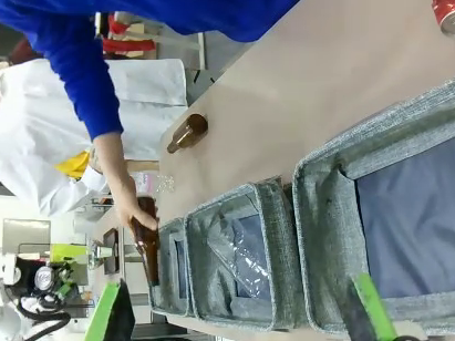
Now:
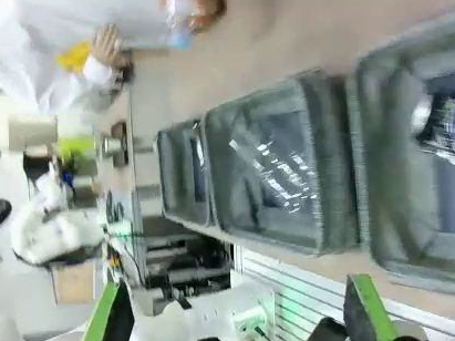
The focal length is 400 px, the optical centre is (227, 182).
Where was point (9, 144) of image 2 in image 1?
[2, 246]
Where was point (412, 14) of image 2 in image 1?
[346, 127]
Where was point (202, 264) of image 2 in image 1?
out of view
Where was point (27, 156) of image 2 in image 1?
[20, 259]
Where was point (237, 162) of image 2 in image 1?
[213, 259]
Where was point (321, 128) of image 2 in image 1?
[274, 224]
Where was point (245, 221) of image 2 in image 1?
[220, 311]
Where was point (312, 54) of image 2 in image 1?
[273, 166]
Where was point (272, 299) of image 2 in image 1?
out of view
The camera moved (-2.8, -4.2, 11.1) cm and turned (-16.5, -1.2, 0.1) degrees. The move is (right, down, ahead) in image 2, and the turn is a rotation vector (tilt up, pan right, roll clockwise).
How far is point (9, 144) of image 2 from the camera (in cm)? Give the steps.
Match in image 1: (2, 246)
Lens distortion: too large to triangulate
Depth by eye: about 501.2 cm
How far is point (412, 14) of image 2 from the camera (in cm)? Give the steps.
Match in image 1: (346, 127)
Lens distortion: too large to triangulate
Depth by eye: about 38.8 cm
